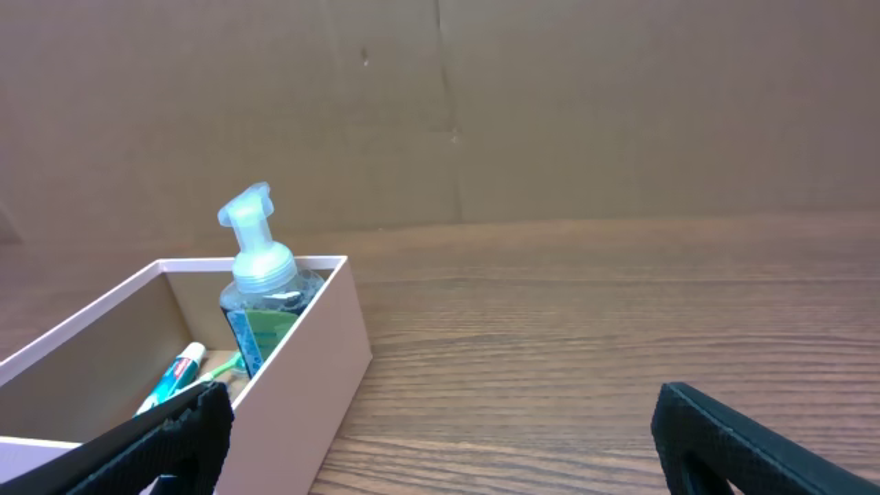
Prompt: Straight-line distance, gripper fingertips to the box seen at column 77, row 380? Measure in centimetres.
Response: ~36.0 cm.

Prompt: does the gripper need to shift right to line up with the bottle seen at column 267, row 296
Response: Nope.

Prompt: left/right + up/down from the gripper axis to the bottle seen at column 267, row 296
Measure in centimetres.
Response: 12.0 cm to the left, 9.1 cm down.

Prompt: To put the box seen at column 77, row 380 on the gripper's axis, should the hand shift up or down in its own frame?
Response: Down.

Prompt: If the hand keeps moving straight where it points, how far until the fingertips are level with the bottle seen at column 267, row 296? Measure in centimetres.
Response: ~19.7 cm.

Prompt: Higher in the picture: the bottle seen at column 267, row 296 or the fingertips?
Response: The bottle seen at column 267, row 296.

